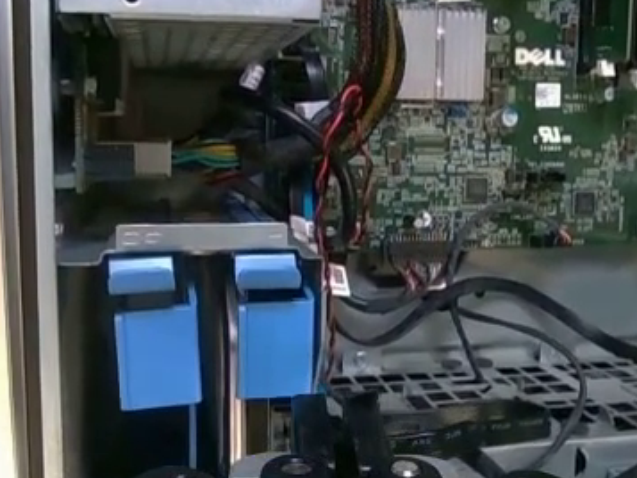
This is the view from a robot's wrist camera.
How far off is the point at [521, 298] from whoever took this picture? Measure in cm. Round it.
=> I'd estimate 37cm.
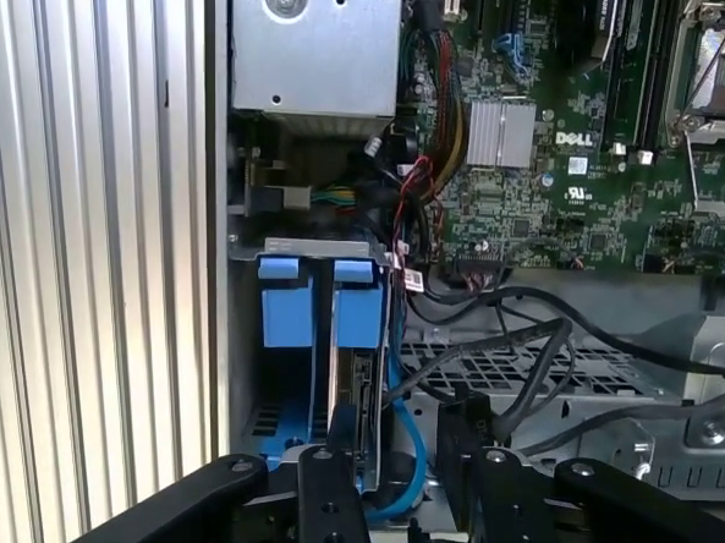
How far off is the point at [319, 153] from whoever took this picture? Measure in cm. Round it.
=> I'd estimate 33cm.
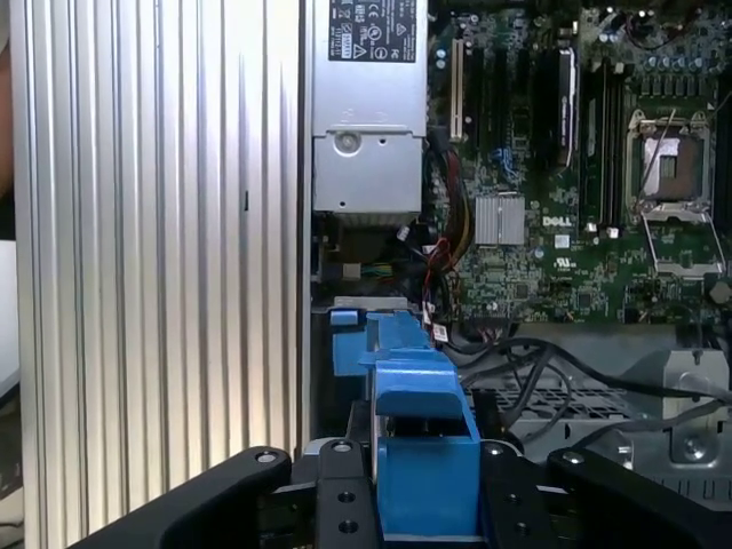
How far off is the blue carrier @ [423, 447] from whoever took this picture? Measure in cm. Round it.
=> I'd estimate 10cm.
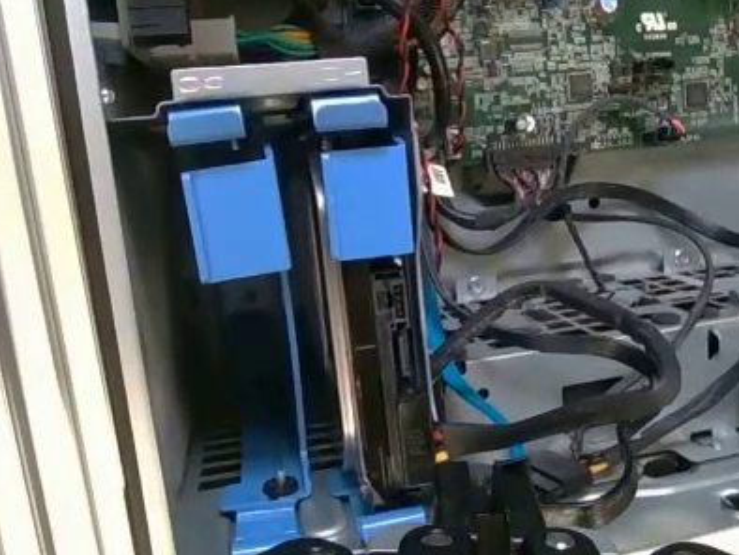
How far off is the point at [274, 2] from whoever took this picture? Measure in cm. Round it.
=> I'd estimate 29cm.
